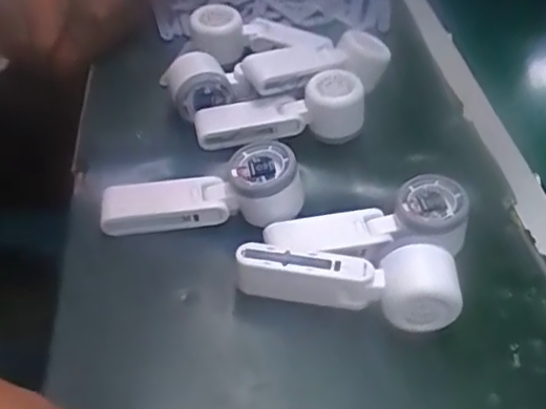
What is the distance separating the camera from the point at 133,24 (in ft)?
1.937

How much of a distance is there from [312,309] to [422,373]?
91 millimetres

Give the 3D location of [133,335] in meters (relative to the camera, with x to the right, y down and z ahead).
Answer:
(-0.102, 0.096, 0.452)

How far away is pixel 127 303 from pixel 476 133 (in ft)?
1.258

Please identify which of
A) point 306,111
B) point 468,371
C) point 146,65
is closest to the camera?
point 468,371

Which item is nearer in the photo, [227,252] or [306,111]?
[227,252]

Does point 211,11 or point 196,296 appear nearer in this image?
point 196,296

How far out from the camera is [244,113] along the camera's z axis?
22.34 inches

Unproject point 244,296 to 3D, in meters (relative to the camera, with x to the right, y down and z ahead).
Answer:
(-0.022, 0.069, 0.461)

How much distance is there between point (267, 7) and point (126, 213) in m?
0.338

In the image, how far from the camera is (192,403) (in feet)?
1.343

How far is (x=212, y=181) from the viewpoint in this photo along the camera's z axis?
51.1 centimetres

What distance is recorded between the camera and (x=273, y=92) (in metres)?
0.571

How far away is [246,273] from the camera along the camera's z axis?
0.459 meters

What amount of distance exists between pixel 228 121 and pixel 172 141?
0.067 metres

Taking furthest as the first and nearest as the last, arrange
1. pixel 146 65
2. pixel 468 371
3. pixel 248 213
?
pixel 146 65
pixel 248 213
pixel 468 371

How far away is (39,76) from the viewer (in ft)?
2.295

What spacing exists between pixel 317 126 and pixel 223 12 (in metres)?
0.155

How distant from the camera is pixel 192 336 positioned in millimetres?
443

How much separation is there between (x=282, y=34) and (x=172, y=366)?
0.352 meters

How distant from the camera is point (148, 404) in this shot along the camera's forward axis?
41.3 centimetres

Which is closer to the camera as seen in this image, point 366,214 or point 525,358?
point 525,358

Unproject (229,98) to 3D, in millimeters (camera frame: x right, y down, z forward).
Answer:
(-41, -100, 577)
